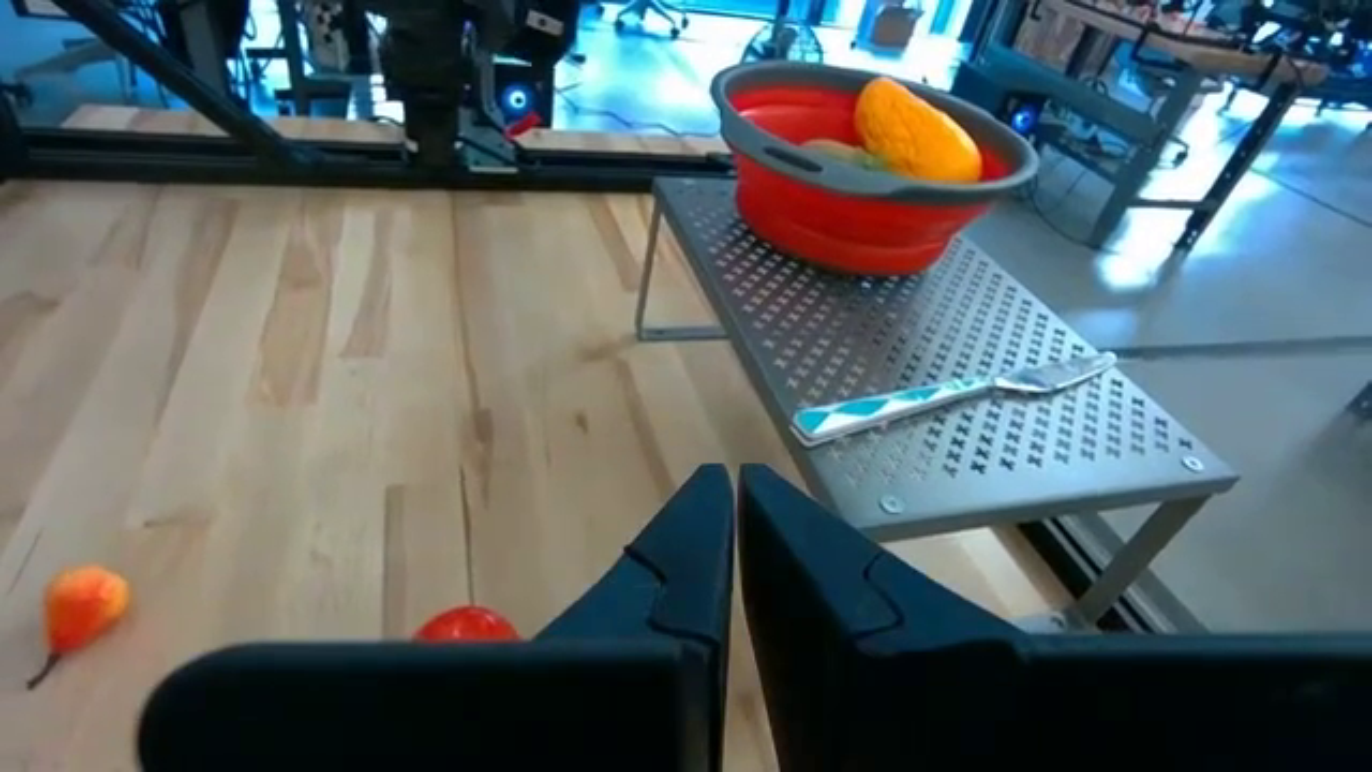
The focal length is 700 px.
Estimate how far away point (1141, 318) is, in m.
2.746
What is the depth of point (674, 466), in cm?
47.1
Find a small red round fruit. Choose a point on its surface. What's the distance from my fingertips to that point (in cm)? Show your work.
Where the fingertips would meet: at (749, 502), depth ~ 10.9 cm
Small red round fruit: at (468, 622), depth ~ 31.7 cm
Forward = object depth - fingertip depth = 31.7 - 10.9 = 20.8 cm
Right of the fingertips ~ -10.8 cm
Down from the fingertips ~ 9.1 cm
Straight-line distance = sqrt(forward**2 + right**2 + down**2) = sqrt(20.8**2 + (-10.8)**2 + 9.1**2) = 25.1 cm
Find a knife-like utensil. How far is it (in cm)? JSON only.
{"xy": [826, 421], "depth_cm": 30.0}
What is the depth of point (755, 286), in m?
0.402
